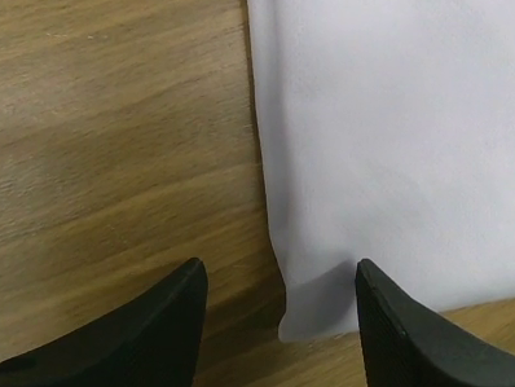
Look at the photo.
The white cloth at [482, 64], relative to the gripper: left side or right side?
right
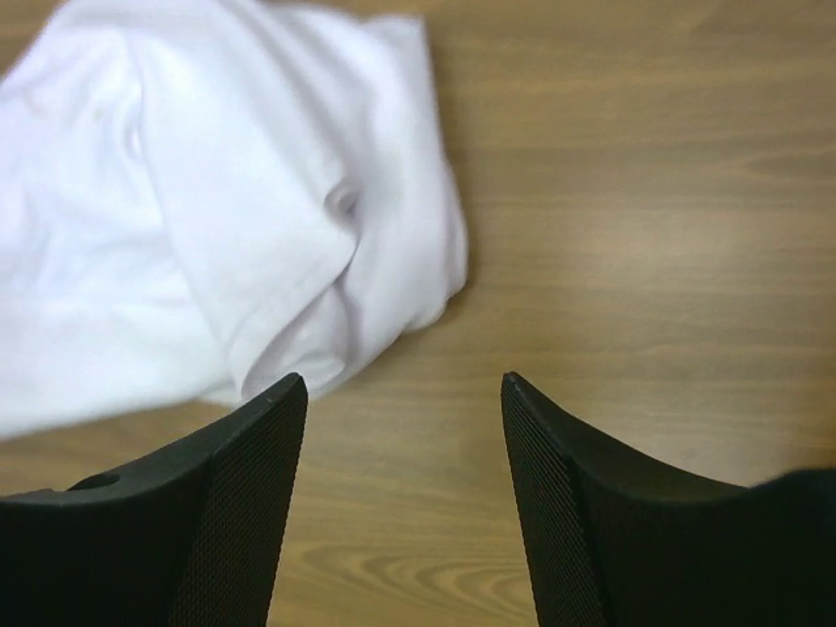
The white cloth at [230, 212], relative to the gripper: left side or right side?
left
